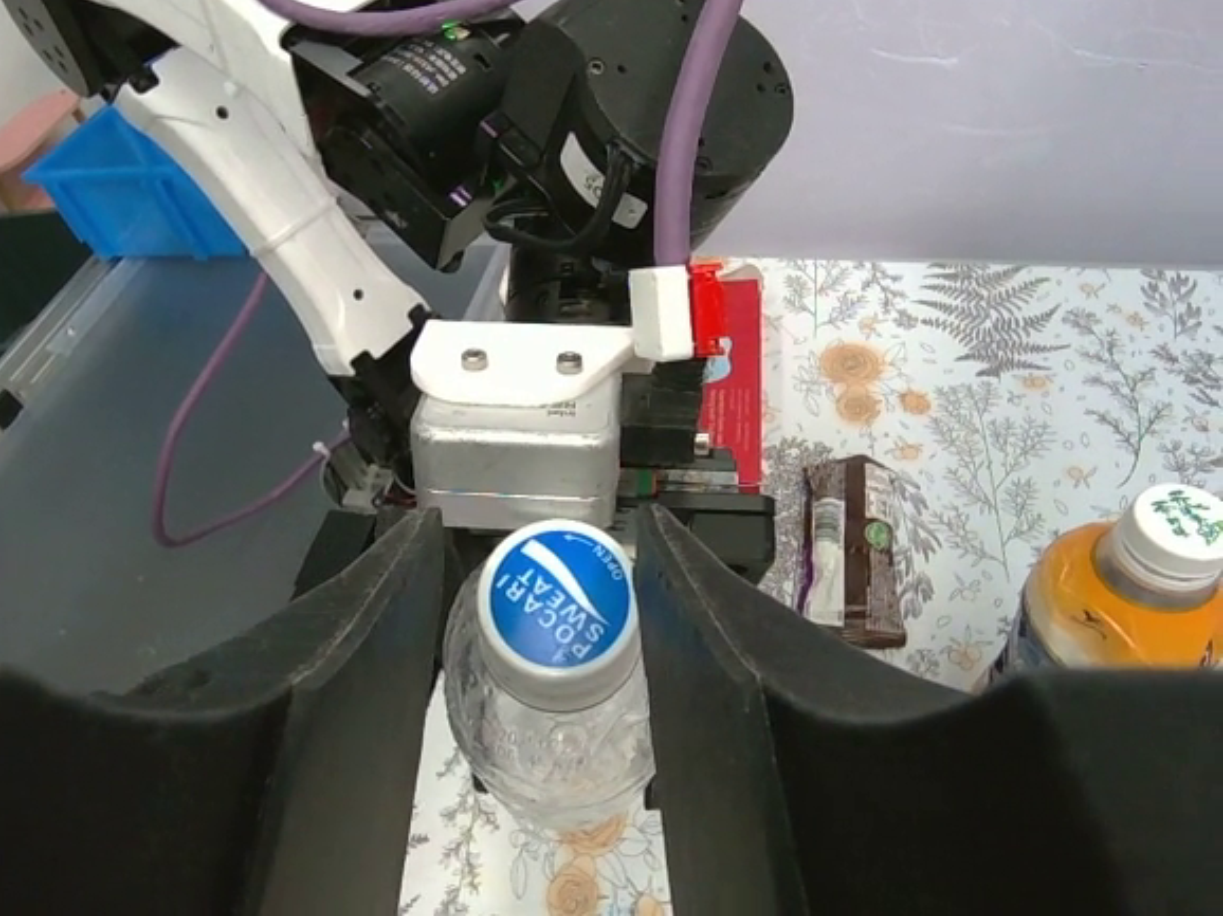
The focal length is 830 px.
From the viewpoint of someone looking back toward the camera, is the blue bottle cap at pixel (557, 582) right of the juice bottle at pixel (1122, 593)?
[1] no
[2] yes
2
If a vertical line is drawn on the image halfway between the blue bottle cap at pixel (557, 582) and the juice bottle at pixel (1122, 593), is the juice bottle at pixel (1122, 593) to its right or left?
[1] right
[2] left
1
